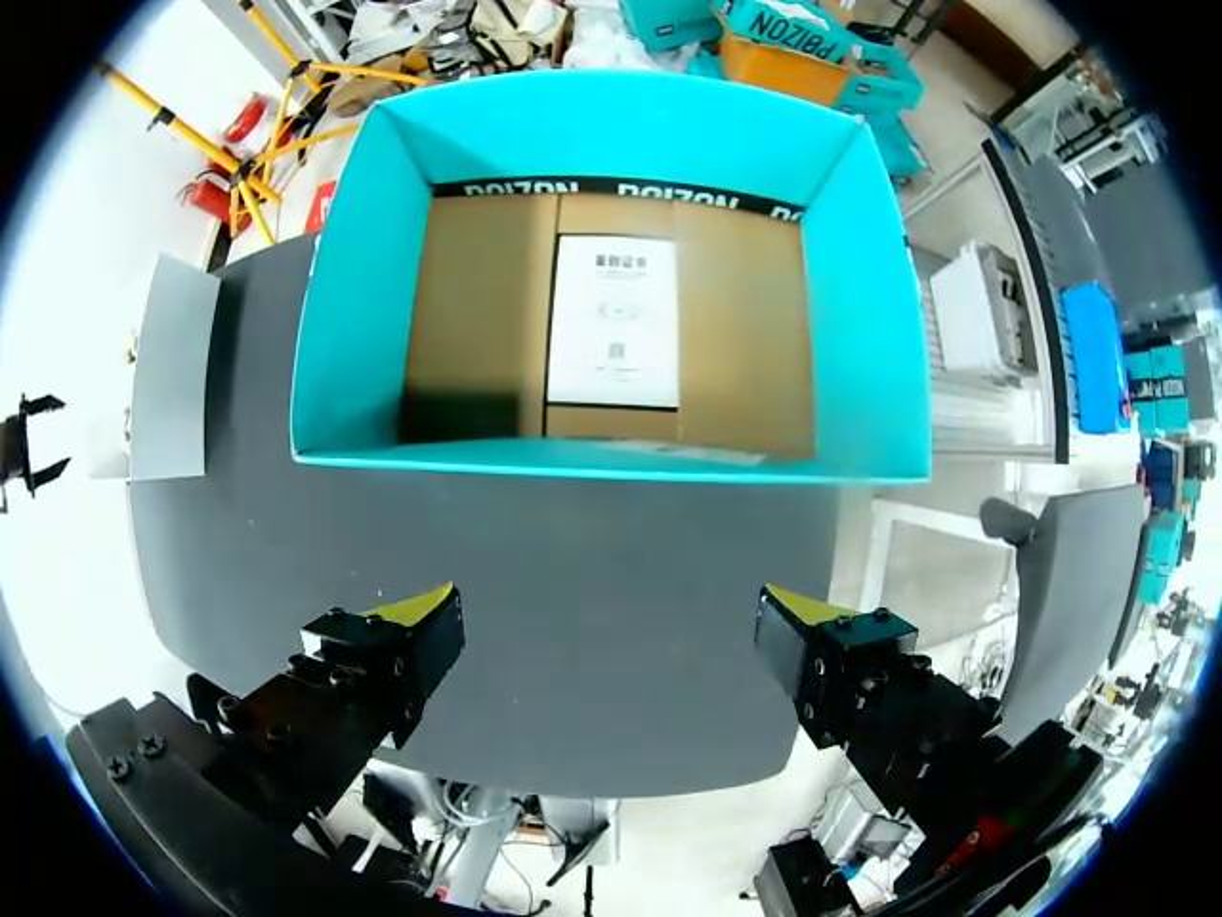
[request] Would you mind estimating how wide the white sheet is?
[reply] The estimated width of the white sheet is 0.111 m.
